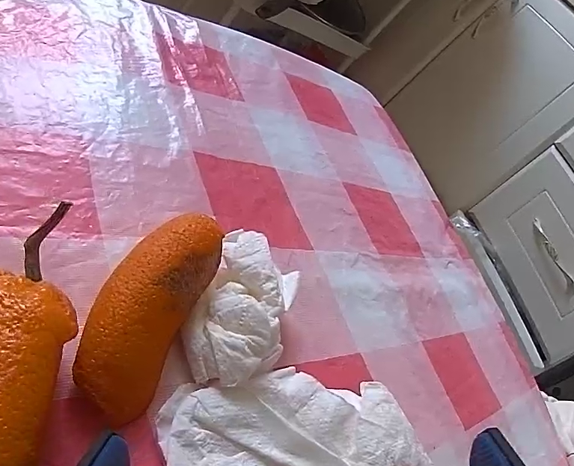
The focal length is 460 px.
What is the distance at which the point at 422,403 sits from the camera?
0.690 ft

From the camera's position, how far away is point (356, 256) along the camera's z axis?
0.25 meters

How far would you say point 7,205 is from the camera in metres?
0.14

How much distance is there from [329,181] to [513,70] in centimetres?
72.1

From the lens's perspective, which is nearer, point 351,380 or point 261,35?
point 351,380

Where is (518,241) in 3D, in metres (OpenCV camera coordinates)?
(0.420, 0.003, 0.772)

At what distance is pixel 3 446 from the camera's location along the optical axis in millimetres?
76

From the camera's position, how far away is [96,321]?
12.1 centimetres

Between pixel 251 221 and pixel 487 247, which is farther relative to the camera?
pixel 487 247

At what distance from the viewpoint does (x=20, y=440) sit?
0.264ft

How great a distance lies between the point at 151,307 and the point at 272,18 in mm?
833

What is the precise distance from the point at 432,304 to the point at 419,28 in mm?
893

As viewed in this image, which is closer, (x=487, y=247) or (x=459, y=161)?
(x=487, y=247)

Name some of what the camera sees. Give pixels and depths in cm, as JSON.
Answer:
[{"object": "red-and-white checked cloth", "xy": [17, 123], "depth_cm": 16.4}]

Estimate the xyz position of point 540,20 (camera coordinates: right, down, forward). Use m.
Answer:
(0.491, -0.446, 0.752)

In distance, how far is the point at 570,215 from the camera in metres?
0.70

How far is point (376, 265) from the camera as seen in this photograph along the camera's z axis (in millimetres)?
262

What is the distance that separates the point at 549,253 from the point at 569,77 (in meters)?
0.34
